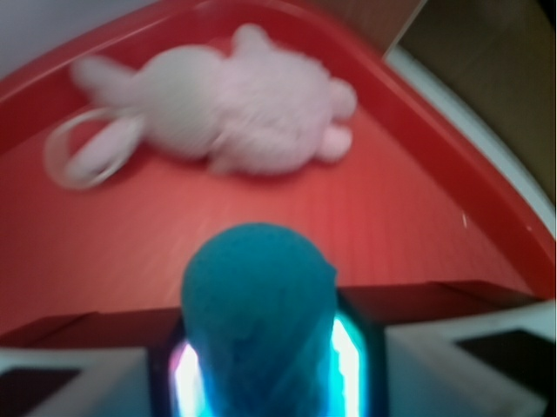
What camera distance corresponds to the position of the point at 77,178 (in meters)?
0.119

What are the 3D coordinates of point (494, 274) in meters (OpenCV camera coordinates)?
(0.115, 0.031, 0.135)

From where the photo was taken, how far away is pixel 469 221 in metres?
0.142

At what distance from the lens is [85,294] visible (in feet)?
0.359

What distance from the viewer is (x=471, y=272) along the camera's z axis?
0.439 ft

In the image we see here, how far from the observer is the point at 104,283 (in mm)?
111

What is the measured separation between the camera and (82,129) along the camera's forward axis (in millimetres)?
125

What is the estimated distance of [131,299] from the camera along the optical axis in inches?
4.36

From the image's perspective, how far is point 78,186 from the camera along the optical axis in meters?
0.120

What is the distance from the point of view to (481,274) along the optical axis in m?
0.134
